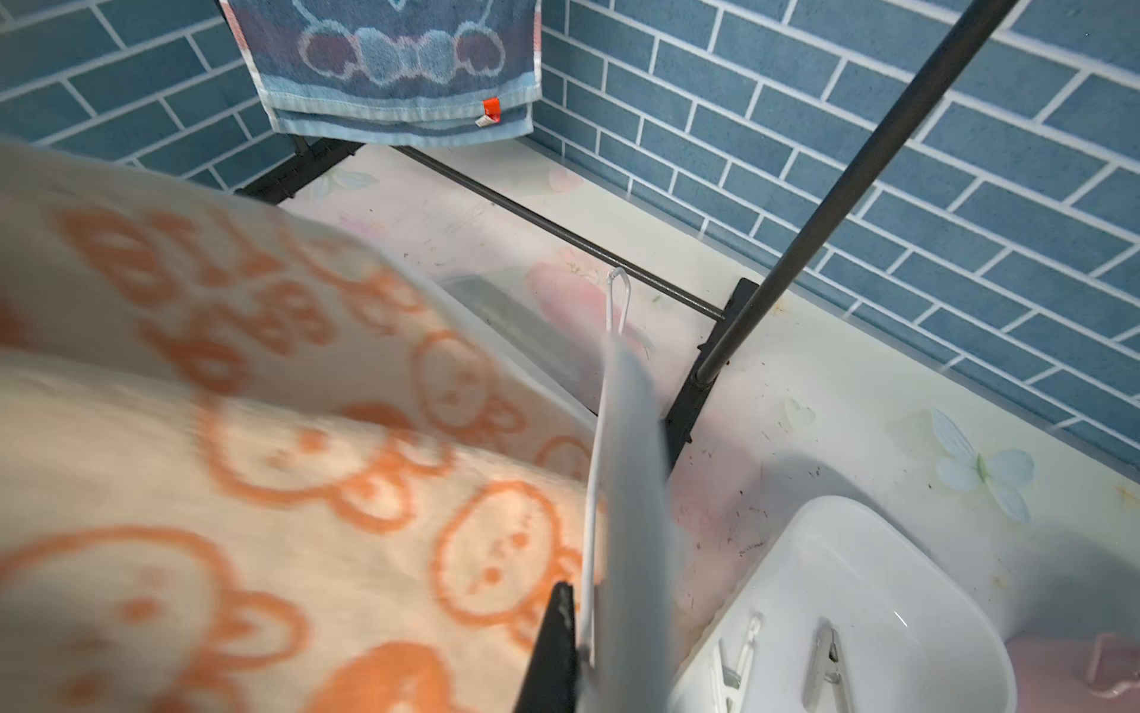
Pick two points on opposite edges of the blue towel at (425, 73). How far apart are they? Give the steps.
Physical size ~ 23.7 cm
Edges: (251, 73), (540, 73)
Apparent size = 540 - 251 = 289 px
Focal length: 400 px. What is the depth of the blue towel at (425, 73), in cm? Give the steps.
Depth = focal length * physical size / apparent size = 400 * 23.7 / 289 = 32.8 cm
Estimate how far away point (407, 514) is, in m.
0.162
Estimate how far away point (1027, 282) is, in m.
0.382
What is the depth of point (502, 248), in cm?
51.1
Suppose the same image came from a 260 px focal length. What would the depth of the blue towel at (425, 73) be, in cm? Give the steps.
Depth = focal length * physical size / apparent size = 260 * 23.7 / 289 = 21.3 cm
